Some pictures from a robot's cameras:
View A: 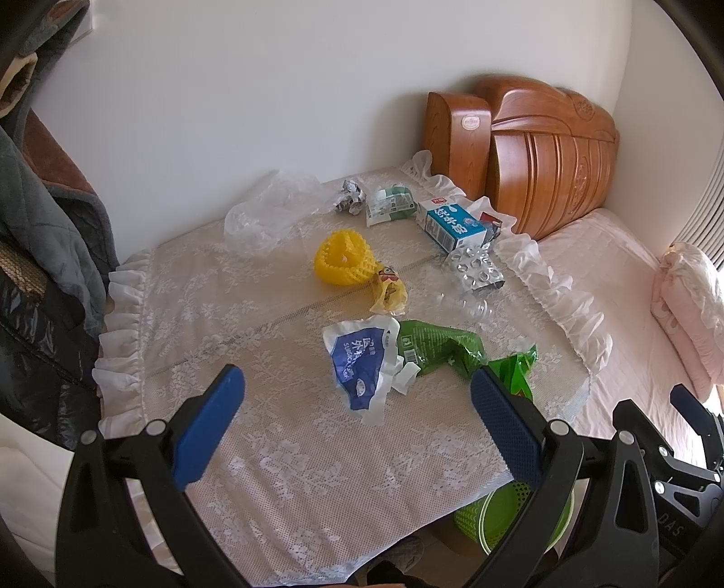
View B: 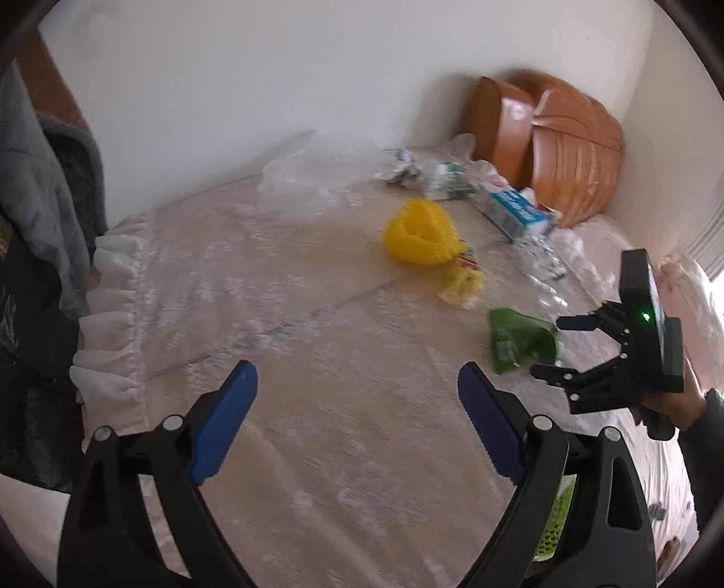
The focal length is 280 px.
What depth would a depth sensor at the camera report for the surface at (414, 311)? 11.0 inches.
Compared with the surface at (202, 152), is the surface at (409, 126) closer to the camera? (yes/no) No.
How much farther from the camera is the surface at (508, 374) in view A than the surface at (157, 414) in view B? 2.8 inches.
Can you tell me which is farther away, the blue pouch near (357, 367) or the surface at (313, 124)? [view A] The surface at (313, 124).
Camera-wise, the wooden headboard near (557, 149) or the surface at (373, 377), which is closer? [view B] The surface at (373, 377).
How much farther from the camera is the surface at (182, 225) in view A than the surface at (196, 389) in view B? 10.2 inches.
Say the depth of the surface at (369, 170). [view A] 22.9 inches.
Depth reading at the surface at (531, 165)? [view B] 20.1 inches.
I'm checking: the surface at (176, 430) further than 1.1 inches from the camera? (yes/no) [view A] Yes.
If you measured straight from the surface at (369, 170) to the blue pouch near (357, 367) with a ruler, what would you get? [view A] 18.5 inches.
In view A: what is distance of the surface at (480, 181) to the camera 22.9 inches.
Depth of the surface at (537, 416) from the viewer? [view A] 2.7 inches.
